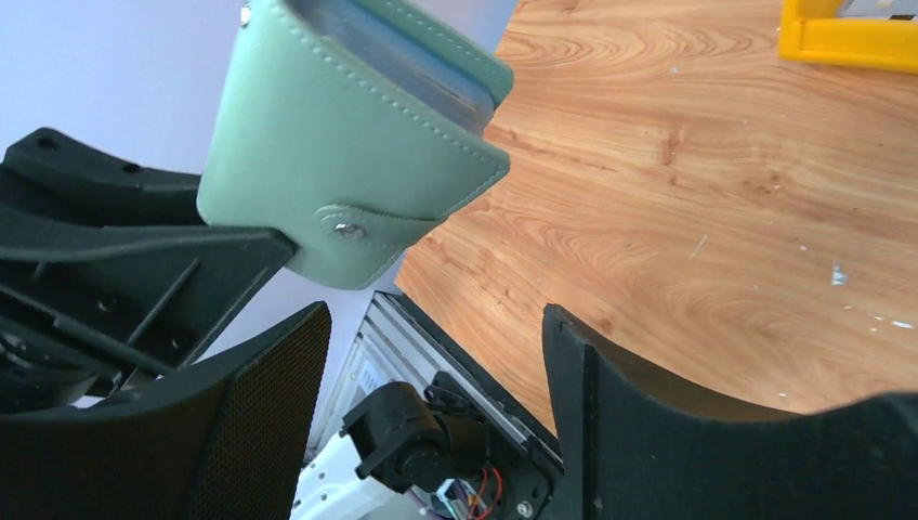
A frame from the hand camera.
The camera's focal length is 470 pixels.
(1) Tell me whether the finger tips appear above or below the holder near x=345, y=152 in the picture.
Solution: Below.
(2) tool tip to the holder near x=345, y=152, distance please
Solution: 5.8 cm.
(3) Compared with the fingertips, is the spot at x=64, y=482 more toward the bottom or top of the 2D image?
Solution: Bottom.
